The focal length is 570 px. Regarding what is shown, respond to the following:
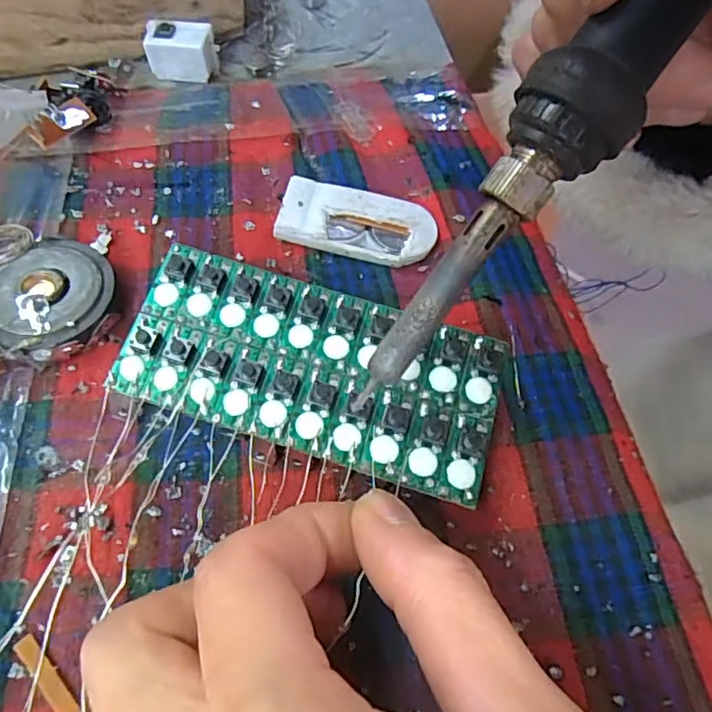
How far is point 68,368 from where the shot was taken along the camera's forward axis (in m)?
0.154

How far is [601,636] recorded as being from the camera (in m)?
0.137

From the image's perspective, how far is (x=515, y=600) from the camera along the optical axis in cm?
13.9

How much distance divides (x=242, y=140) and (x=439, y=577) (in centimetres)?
16.8

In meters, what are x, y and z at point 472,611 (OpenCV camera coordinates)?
(0.019, 0.042, 0.097)

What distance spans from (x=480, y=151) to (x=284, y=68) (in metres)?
0.091

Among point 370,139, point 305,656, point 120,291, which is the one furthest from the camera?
point 370,139

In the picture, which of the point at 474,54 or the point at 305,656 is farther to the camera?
the point at 474,54

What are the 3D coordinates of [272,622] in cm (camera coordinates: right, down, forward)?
(-1.3, 4.0, 8.5)

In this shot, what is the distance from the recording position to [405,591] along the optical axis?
102mm

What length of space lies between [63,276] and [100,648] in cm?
10.5

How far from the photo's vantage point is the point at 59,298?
0.153m

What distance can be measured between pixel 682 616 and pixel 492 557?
0.144 feet

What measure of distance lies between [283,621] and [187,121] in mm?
186

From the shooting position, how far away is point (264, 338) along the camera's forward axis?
147 millimetres

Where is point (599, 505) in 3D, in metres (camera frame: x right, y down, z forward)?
(0.061, 0.037, 0.150)

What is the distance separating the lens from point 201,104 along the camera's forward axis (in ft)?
0.705

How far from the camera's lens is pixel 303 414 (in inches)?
5.54

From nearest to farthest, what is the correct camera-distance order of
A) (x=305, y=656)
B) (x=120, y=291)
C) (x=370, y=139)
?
(x=305, y=656) < (x=120, y=291) < (x=370, y=139)

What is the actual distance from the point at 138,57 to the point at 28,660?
0.221m

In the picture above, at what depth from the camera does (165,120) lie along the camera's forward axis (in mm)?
208

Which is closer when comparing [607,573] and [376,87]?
[607,573]
